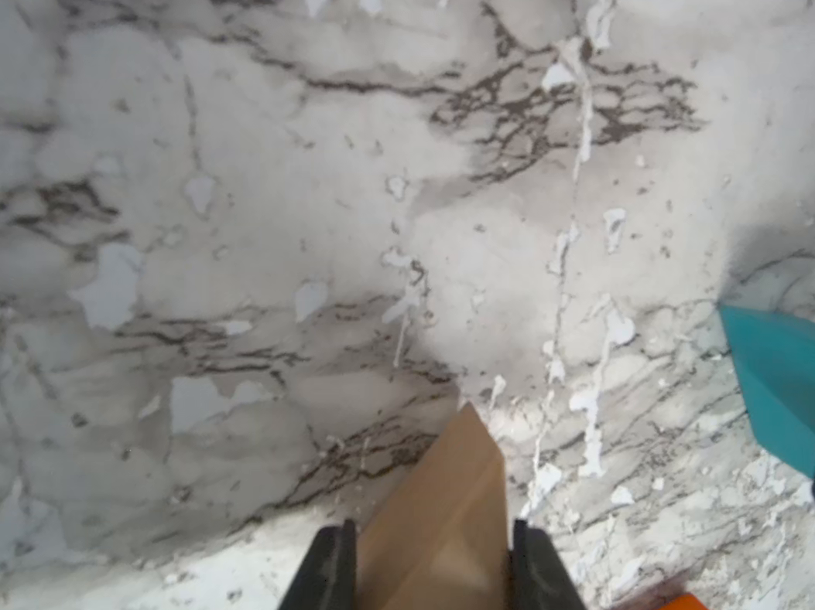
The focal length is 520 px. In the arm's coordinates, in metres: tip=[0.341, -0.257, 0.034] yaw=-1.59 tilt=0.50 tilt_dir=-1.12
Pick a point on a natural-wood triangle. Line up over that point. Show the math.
Natural-wood triangle: pixel (442, 527)
Where the gripper would land: (419, 549)
Offset right in the image ≈ -0.001 m
Offset up in the image ≈ 0.013 m
Image right, in the arm's axes = (cos(yaw), sin(yaw)) = (cos(-1.59), sin(-1.59)) = (-0.019, -1.000)
Image up, in the arm's axes = (-sin(yaw), cos(yaw)) = (1.000, -0.019)
Move = offset right × image right + offset up × image up = -0.001 × (-0.019, -1.000) + 0.013 × (1.000, -0.019) = (0.013, 0.001) m
Target = tip + move = (0.341, -0.257) + (0.013, 0.001) = (0.354, -0.256) m
Distance to move = √(0.013² + 0.001²) = 0.013 m
Already lined up (within 0.02 m)? 0.013 < 0.02, so yes
